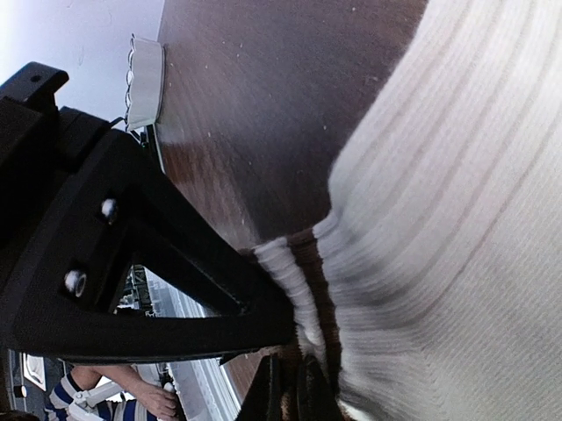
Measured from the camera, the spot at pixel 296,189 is 10 cm away.
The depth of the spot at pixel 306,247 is 10 cm.
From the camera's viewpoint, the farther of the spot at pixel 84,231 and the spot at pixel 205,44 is the spot at pixel 205,44.
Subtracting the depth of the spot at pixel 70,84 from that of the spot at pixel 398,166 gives -37 cm.
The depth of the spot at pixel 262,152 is 12 cm.
